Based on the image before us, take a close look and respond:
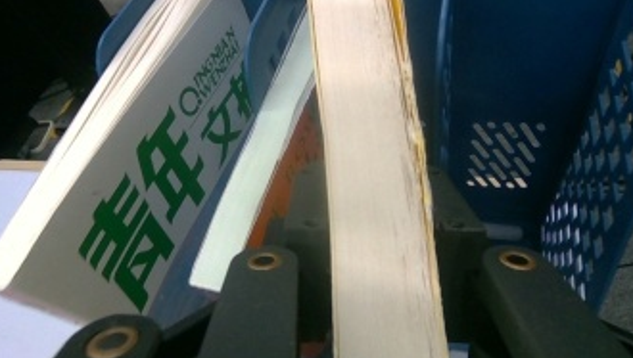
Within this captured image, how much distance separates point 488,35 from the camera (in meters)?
0.231

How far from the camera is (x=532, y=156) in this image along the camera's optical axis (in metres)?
0.310

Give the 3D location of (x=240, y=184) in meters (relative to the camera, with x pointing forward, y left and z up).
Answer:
(0.172, 0.031, -0.002)

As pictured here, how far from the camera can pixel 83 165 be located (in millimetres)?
175

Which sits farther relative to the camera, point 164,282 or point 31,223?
point 164,282

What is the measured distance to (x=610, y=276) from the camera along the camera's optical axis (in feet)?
0.641

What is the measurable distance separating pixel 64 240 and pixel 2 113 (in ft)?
5.525

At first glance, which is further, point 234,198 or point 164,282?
point 164,282

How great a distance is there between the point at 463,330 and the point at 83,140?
17.2cm

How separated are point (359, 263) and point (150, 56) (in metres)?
0.178

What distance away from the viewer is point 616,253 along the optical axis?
18.8cm

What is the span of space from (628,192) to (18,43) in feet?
6.175

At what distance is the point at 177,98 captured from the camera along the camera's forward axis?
216 mm

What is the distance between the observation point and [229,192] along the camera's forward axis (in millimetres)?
171

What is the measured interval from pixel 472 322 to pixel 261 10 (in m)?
0.161

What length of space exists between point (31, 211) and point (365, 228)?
0.497 ft

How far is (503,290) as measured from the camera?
0.065 meters

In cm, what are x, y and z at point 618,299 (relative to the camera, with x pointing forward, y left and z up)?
(91.2, -67.3, -26.9)

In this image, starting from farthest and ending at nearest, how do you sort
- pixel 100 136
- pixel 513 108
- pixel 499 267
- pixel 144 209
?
pixel 513 108 → pixel 144 209 → pixel 100 136 → pixel 499 267

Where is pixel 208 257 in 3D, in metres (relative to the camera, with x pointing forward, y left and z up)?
(0.156, 0.040, -0.029)

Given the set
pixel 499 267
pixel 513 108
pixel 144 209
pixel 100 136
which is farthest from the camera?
pixel 513 108

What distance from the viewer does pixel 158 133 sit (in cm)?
20.7

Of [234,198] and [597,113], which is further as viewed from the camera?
[597,113]
